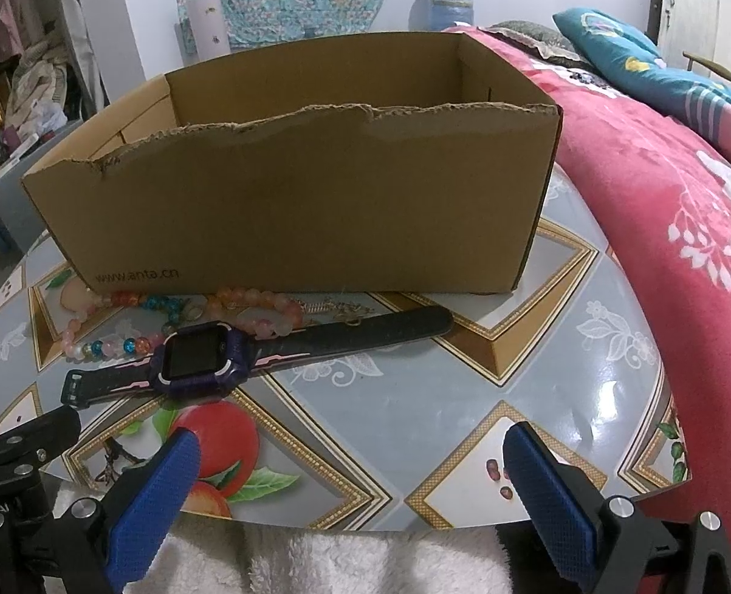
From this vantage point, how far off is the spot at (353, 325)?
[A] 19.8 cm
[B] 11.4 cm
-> A
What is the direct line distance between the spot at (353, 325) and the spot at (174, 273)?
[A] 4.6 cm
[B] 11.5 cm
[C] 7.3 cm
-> B
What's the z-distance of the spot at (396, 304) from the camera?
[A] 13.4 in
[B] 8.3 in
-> B
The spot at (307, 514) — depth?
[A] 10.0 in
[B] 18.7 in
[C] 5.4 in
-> C
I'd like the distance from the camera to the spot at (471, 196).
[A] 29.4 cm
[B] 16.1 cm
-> B
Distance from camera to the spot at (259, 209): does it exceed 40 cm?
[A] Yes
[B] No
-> B
